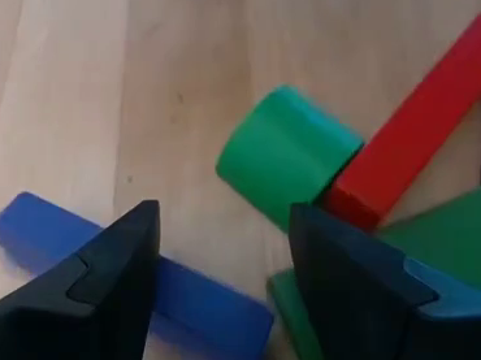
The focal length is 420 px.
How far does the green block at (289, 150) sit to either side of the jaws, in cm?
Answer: Right 1.8 cm
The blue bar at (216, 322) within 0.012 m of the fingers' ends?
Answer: Nope
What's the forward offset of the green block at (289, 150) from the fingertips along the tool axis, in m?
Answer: 0.015 m
